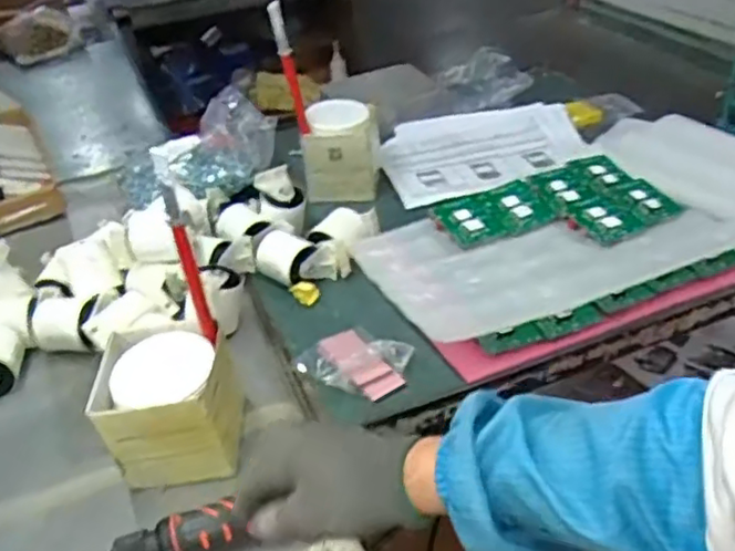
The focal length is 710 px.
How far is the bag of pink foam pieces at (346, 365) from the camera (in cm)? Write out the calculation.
Endpoints: (301, 352), (404, 386)
Actual span ≈ 11.6 cm
Span in the image = √((404 - 301)² + (386 - 352)²) = 108 px
Depth = focal length · actual span / span in the image = 710 · 11.6 / 108 = 76.3 cm
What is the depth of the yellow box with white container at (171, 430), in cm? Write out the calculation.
Endpoints: (166, 326), (166, 486)
Actual span ≈ 15.0 cm
Span in the image = 486 - 326 = 160 px
Depth = focal length · actual span / span in the image = 710 · 15.0 / 160 = 66.6 cm
